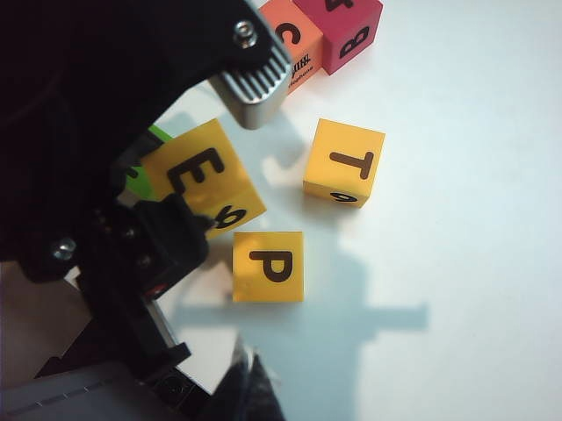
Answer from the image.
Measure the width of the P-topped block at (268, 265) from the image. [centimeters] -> roughly 5.0 cm
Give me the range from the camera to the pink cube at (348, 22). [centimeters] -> roughly 31.1 cm
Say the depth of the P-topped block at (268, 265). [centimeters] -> roughly 28.5 cm
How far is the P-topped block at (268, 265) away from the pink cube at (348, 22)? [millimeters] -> roughly 197 mm
